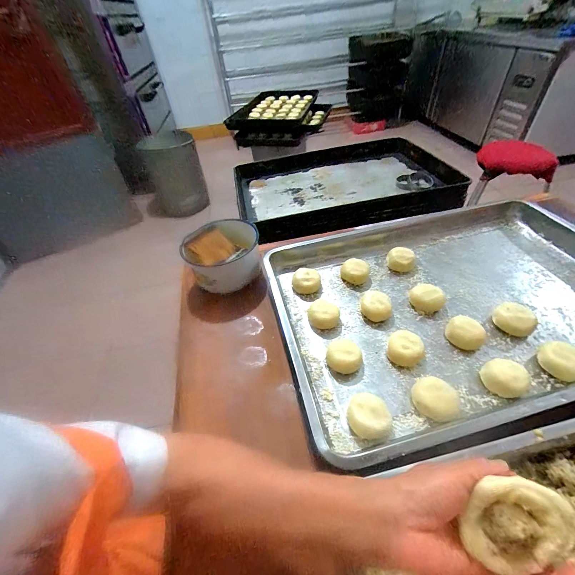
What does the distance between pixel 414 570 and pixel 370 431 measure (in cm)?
15.7

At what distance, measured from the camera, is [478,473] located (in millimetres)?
218

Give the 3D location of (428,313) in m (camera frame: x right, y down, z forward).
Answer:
(0.237, 0.043, 0.476)

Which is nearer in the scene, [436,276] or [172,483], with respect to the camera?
[172,483]

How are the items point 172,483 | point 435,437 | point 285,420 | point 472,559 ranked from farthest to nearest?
point 285,420 → point 435,437 → point 172,483 → point 472,559

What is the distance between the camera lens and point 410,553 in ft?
0.624

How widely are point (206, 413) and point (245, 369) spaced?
0.082m

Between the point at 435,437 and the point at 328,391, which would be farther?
the point at 328,391

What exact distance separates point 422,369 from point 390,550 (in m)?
0.260

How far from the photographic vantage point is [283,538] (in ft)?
0.689

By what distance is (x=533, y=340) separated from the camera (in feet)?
1.426

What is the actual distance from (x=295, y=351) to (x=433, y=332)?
0.758 feet

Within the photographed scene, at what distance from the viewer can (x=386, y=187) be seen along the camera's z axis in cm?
88.4

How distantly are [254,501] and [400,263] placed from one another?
1.544 feet

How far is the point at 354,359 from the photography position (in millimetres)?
407

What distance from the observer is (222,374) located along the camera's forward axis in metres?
0.441

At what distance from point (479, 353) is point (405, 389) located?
0.446 ft

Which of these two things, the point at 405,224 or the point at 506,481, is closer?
the point at 506,481

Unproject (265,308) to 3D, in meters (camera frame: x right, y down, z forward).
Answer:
(-0.040, 0.037, 0.513)

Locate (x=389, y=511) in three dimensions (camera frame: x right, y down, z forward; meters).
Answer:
(0.072, 0.158, 0.200)

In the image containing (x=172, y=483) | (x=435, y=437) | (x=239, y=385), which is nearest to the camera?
(x=172, y=483)

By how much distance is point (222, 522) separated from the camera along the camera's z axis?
0.224 metres

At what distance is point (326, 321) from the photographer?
0.459 metres
